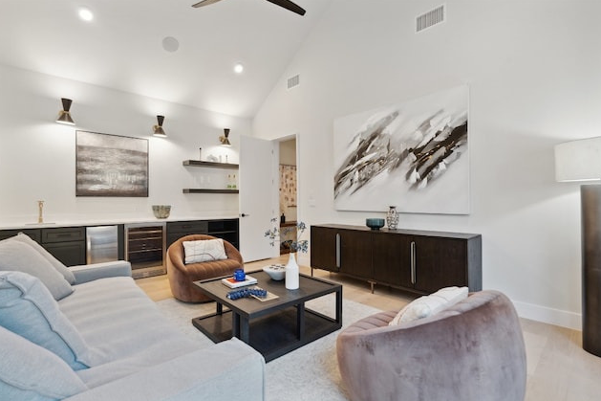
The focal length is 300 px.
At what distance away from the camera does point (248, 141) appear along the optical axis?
5534mm

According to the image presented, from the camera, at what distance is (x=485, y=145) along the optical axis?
3184 mm

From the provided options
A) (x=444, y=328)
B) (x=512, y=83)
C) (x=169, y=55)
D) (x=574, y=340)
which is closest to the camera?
(x=444, y=328)

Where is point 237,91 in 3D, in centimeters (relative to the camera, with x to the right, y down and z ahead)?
(-120, -207, 566)

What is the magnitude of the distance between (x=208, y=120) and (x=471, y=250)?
5.03 m

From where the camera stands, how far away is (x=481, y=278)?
3.21m

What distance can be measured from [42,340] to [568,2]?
442cm

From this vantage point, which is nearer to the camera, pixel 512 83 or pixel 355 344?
pixel 355 344

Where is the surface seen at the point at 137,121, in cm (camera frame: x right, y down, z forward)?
(-274, -133, 501)

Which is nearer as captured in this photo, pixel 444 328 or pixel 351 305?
pixel 444 328

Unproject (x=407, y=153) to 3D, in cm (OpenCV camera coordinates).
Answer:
(136, -60, 379)

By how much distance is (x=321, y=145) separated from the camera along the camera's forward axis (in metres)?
4.96

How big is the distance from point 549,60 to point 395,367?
10.3ft

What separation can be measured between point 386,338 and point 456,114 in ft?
9.35

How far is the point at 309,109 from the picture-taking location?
16.9ft

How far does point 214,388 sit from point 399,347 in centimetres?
89

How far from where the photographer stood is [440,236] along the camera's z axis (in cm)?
311

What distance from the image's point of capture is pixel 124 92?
4.89 metres

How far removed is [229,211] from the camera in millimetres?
6154

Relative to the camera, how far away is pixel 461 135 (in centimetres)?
333

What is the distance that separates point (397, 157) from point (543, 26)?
1.84 meters

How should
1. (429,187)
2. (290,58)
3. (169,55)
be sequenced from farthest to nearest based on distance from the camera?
1. (290,58)
2. (169,55)
3. (429,187)

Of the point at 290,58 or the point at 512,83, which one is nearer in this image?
the point at 512,83
